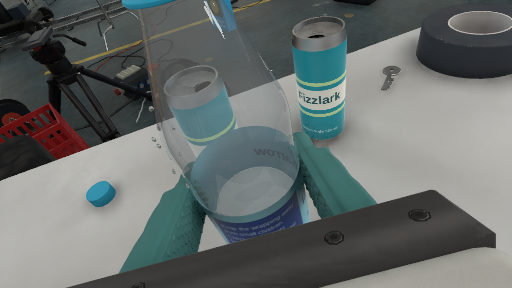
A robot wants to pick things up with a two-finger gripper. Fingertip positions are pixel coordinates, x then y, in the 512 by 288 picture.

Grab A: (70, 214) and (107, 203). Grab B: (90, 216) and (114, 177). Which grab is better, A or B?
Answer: B

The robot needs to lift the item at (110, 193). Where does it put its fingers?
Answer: [[85, 210], [120, 181]]

